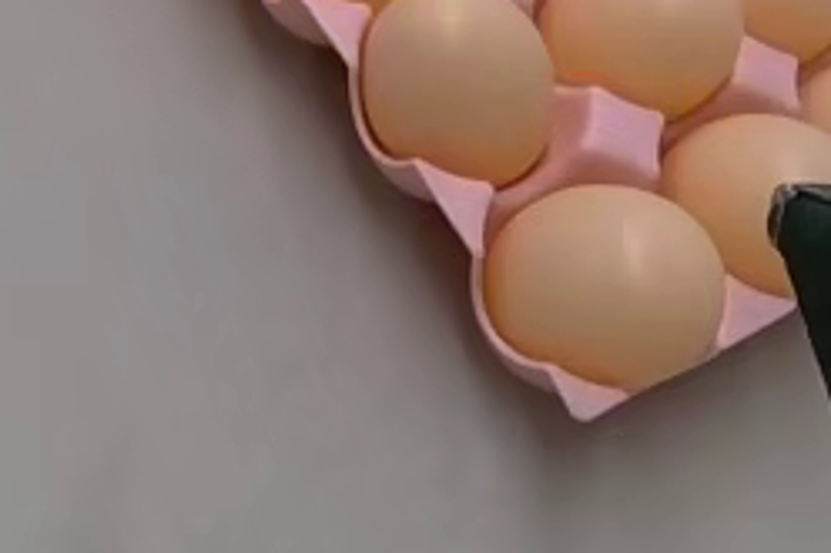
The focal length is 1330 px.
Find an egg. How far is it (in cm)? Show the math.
Pixel: (604, 283)
Edge pixels: (495, 240), (718, 323)
Span in the image = sqrt((718 - 495)^2 + (323 - 240)^2) = 238 px
Actual span: about 4.2 cm
Depth = focal length * actual span / span in the image = 1330 * 4.2 / 238 = 23.5 cm
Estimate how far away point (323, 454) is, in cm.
24.7
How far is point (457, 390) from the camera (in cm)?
26.4
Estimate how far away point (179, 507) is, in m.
0.234
